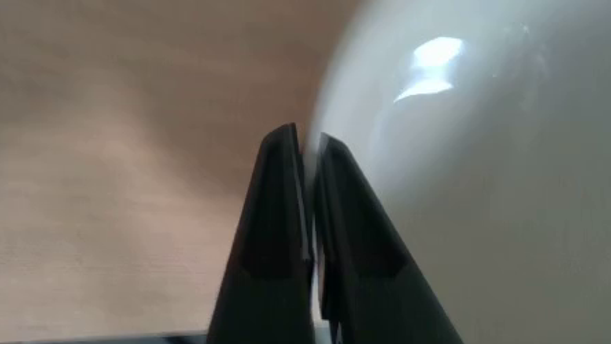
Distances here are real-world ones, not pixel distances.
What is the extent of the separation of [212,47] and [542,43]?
0.393ft

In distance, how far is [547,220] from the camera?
18.7 cm

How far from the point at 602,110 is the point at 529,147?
29mm

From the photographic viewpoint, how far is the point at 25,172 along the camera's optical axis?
0.113 m

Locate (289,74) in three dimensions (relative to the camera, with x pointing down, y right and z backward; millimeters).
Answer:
(-36, -6, -168)

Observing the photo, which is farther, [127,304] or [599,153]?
[599,153]

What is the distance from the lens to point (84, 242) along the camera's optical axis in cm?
12.2

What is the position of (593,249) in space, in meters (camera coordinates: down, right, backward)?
(0.031, 0.113, -0.185)

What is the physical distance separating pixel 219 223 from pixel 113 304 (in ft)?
0.134

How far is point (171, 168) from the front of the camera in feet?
0.454

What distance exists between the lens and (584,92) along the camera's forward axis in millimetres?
177

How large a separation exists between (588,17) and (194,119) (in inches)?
5.52

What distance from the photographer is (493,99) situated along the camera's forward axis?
0.582 ft

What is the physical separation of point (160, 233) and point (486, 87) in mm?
131

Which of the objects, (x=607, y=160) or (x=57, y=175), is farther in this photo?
(x=607, y=160)

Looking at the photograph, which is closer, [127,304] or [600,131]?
[127,304]

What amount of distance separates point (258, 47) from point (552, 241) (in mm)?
139

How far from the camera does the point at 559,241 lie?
7.34 inches

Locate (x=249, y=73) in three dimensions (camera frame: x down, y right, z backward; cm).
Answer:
(-3.5, -2.0, -15.8)

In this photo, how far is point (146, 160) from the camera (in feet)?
0.439

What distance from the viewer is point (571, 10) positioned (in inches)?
6.31
